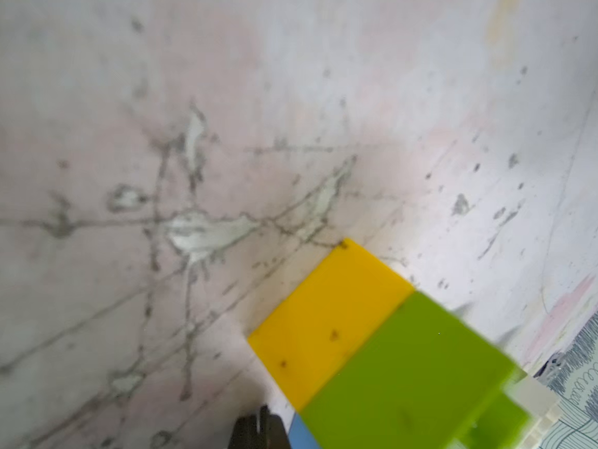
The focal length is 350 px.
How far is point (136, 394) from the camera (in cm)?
6.7
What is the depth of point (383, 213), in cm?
8.4
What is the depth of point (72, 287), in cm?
5.0
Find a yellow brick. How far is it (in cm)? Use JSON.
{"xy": [307, 340], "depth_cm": 7.1}
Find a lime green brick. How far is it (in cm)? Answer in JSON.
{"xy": [424, 376], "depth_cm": 5.8}
